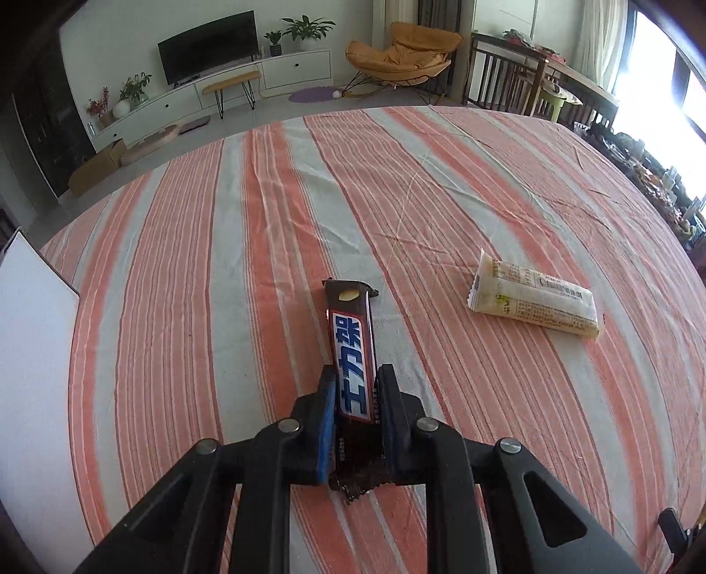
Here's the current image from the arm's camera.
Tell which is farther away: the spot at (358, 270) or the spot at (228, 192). The spot at (228, 192)
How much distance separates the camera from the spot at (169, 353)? 5.2 inches
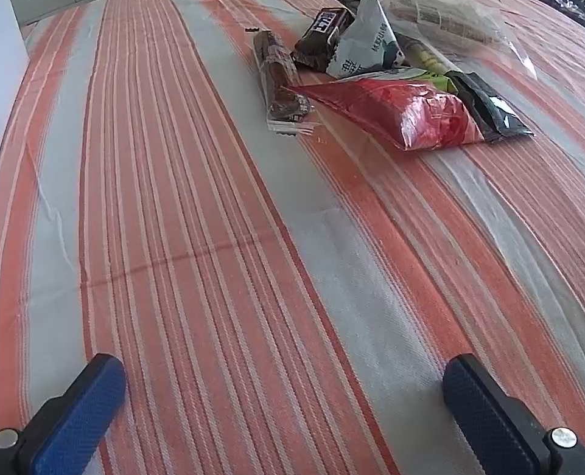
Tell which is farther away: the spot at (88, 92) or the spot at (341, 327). The spot at (88, 92)
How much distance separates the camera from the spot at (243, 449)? 3.8 inches
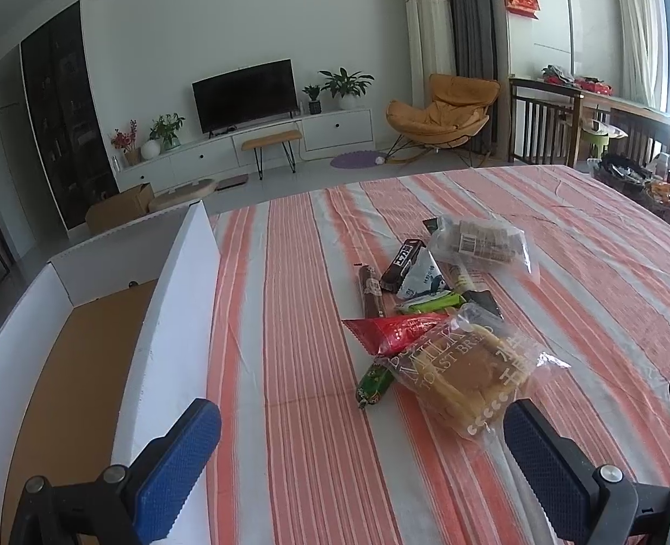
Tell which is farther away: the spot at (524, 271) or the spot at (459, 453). The spot at (524, 271)
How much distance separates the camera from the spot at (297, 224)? 22.3 inches
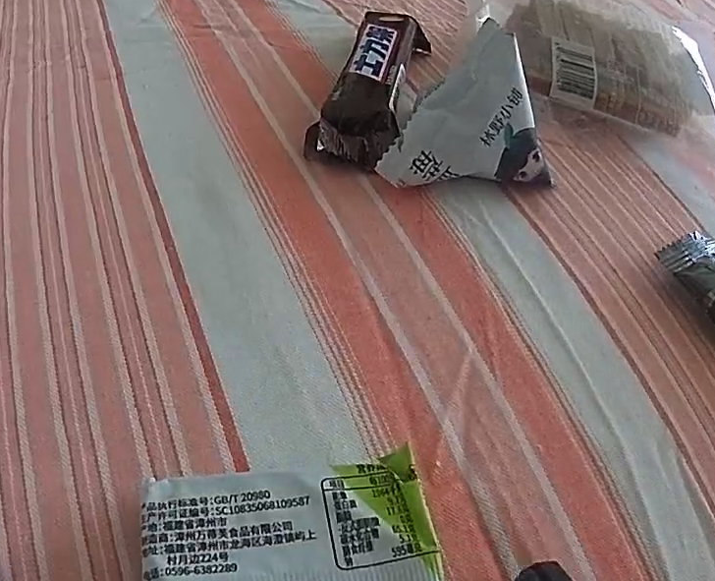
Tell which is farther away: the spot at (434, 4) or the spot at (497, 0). The spot at (434, 4)
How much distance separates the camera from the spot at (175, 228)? 6.4 inches
